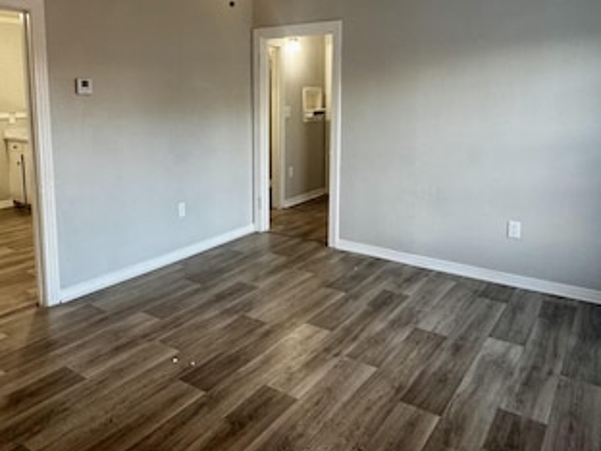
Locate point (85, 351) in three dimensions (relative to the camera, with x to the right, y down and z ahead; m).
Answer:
(-1.26, 0.71, 2.84)

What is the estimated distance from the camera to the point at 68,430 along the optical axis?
2.22 m

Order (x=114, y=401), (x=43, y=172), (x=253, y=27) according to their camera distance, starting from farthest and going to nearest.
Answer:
(x=253, y=27)
(x=43, y=172)
(x=114, y=401)

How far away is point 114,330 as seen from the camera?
3082mm

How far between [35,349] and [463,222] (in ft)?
10.4

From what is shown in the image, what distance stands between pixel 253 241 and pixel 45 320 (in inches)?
84.0

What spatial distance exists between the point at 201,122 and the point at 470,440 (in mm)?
3191

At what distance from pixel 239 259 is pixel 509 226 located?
2219mm

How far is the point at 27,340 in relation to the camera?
9.61ft

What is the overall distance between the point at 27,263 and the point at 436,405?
11.5 feet

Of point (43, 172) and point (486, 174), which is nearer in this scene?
point (43, 172)

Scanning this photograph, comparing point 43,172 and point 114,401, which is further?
point 43,172

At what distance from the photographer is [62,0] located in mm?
2984

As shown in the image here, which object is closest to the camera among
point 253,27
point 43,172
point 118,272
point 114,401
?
point 114,401

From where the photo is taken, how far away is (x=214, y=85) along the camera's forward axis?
4341 millimetres

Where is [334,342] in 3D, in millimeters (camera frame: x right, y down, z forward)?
(183, 665, 3045)

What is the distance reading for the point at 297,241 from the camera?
490 cm

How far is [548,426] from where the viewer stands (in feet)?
7.88

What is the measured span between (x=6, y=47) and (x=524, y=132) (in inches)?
234

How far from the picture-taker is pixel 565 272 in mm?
3729

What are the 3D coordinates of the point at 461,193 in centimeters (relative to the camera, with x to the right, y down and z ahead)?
(127, -29, 399)

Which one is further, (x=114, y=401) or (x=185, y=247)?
(x=185, y=247)

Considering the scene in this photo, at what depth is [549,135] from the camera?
11.6 feet
